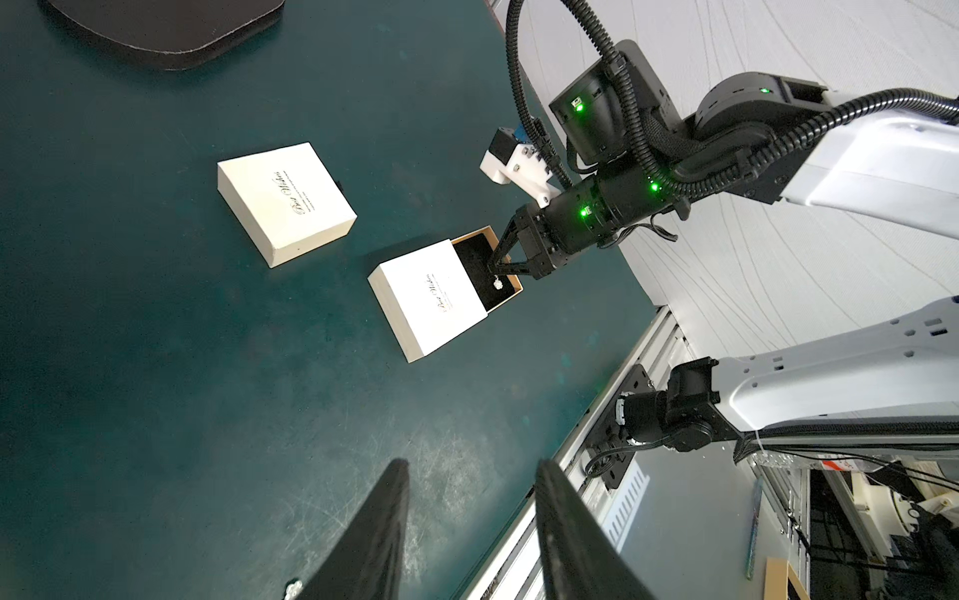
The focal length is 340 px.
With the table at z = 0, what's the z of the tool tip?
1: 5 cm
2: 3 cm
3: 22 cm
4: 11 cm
3
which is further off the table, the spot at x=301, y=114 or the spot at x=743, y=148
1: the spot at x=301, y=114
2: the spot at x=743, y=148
2
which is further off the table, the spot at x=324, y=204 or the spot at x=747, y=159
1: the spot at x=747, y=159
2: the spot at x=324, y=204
1
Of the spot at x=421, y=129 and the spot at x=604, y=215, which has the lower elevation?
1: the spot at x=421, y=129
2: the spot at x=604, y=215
1
